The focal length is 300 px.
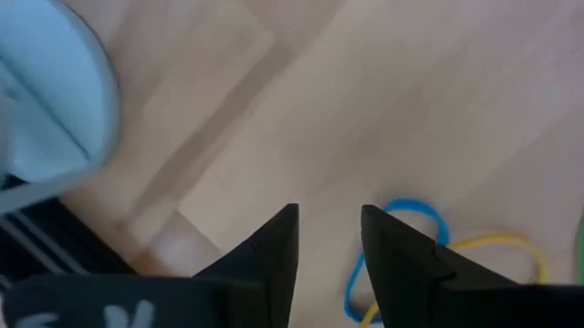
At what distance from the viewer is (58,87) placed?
14.2 cm

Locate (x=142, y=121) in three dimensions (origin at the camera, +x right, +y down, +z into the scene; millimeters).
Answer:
(-78, -24, 151)

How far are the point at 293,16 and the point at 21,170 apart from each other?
14.6 centimetres

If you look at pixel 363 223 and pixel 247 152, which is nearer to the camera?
pixel 363 223

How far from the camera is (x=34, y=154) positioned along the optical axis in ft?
0.459

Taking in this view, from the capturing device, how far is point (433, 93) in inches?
4.70

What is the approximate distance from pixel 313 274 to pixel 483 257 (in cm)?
7.9

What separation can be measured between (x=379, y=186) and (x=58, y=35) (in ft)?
0.542

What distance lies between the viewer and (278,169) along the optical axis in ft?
0.465

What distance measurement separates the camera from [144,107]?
0.489ft

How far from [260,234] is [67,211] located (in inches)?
6.32

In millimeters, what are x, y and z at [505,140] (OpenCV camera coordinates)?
(85, -11, 118)

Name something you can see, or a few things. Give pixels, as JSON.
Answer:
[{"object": "yellow band", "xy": [500, 240]}]

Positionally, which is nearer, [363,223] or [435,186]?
[363,223]

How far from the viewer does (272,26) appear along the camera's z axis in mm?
126

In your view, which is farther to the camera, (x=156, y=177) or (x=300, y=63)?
(x=156, y=177)

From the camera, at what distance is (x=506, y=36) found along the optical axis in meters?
0.109

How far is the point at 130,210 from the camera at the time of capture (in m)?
0.168
